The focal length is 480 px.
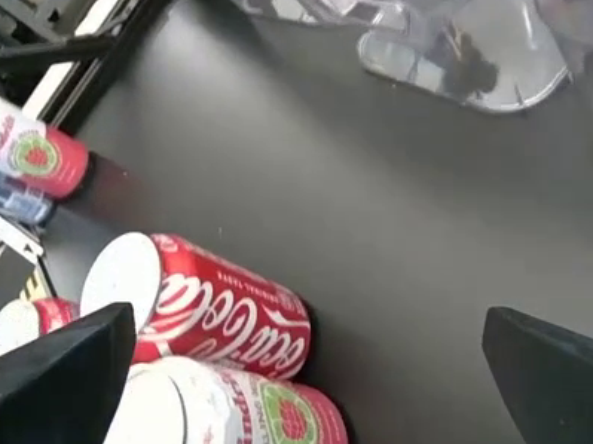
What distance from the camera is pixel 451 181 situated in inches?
11.10

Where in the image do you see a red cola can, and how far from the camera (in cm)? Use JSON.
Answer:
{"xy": [226, 320], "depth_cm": 22.5}

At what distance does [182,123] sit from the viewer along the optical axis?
0.456 metres

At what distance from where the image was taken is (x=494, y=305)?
0.800 feet

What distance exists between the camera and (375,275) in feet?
0.936

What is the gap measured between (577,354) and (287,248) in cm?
25.3

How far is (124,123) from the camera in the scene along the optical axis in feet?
1.704

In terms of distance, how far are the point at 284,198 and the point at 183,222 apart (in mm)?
103

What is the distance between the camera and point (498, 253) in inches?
9.94

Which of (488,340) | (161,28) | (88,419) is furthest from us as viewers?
(161,28)

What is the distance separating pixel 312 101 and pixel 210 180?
107 mm

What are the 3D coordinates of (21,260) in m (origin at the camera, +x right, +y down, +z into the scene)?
(-0.323, 0.045, 0.540)

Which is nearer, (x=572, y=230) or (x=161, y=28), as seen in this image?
(x=572, y=230)

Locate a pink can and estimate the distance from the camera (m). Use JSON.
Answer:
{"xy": [235, 429], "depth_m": 0.179}

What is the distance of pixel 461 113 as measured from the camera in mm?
295

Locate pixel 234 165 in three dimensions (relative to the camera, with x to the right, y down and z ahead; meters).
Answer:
(-0.052, -0.046, 0.393)

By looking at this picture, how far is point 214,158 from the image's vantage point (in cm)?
41.0

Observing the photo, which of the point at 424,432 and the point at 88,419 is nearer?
the point at 88,419

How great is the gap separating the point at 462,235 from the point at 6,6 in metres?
2.915
